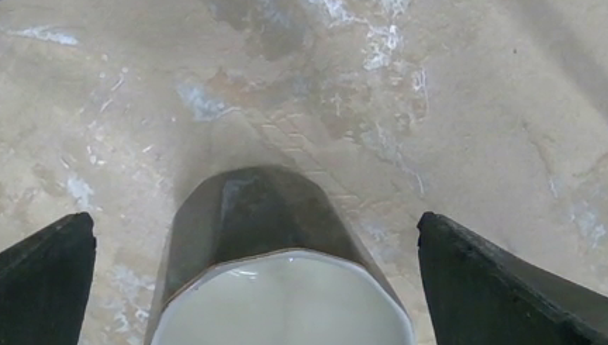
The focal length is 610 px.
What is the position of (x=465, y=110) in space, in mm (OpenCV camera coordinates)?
(74, -29, 289)

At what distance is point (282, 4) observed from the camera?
0.260m

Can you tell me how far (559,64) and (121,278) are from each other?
0.229 meters

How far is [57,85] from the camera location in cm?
25.5

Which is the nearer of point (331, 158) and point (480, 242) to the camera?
point (480, 242)

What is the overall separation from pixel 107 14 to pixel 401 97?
135 mm

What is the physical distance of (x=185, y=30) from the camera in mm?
257

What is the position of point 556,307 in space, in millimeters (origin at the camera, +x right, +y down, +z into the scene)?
(36, 19, 91)

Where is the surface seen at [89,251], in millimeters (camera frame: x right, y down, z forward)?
(-50, 18, 138)

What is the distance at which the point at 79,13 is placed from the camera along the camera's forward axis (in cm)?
24.7

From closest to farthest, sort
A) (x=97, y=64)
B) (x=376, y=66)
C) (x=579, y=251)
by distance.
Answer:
(x=97, y=64) → (x=376, y=66) → (x=579, y=251)

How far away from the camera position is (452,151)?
29.5 centimetres

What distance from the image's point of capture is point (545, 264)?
1.063 feet

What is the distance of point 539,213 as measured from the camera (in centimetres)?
31.4

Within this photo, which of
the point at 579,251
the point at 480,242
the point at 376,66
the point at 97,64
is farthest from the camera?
the point at 579,251

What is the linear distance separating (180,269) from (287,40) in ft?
0.394

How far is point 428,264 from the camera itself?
144 millimetres

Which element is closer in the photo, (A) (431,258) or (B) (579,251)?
(A) (431,258)

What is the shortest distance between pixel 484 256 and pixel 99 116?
197 millimetres

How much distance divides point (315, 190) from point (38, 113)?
12.5 cm

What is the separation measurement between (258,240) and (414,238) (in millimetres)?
142

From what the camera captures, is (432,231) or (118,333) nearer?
(432,231)

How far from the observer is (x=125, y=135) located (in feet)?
0.876
